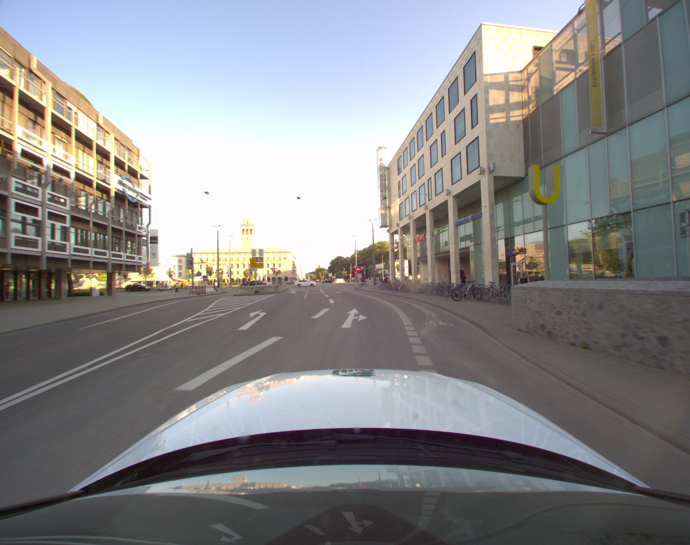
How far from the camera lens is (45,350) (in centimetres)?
554

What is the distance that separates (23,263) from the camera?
20.3m

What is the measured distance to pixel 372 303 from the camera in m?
14.3

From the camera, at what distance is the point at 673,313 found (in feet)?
11.9

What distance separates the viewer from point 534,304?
19.3 ft

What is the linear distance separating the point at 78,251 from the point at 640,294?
38.2m

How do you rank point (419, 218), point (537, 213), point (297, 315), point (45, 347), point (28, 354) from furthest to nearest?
point (419, 218)
point (537, 213)
point (297, 315)
point (45, 347)
point (28, 354)

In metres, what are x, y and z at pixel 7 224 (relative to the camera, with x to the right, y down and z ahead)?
(-27.24, -3.67, 20.52)

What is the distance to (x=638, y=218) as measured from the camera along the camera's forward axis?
13.4 meters

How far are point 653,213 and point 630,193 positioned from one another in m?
1.55

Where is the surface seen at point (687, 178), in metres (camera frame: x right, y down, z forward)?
(15.22, -4.13, 11.64)

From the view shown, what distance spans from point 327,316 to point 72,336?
23.7 ft

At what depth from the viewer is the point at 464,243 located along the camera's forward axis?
28864 millimetres

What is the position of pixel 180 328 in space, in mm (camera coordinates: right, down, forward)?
(-4879, 1637, 7440)

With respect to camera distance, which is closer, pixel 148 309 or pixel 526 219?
pixel 148 309

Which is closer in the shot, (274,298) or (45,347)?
(45,347)

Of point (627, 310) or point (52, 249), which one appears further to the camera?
point (52, 249)

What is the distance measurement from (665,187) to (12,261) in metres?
40.1

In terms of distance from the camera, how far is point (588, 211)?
15.8m

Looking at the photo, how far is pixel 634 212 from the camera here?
13.6 metres

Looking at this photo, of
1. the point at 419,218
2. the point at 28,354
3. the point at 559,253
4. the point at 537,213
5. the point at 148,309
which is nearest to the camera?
the point at 28,354

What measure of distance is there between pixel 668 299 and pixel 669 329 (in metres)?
0.43

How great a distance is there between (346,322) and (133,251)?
40.1m
